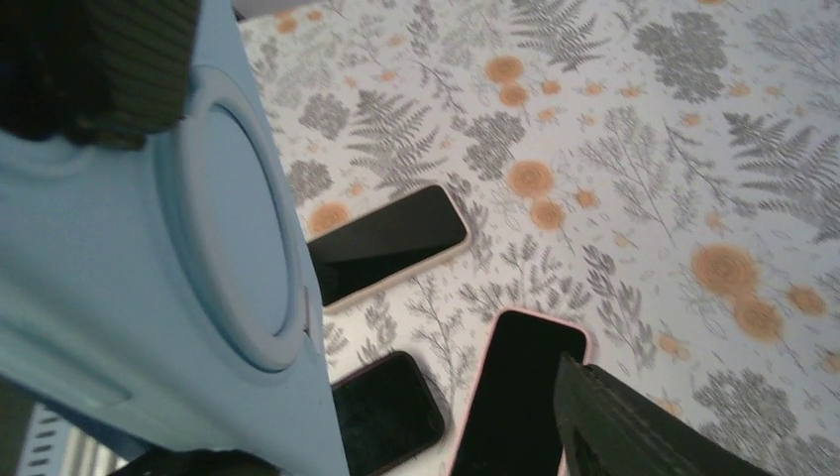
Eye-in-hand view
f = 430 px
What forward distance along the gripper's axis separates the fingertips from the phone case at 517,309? 209 millimeters
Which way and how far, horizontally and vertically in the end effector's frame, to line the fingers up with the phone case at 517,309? 67 millimeters to the right, 120 millimeters down
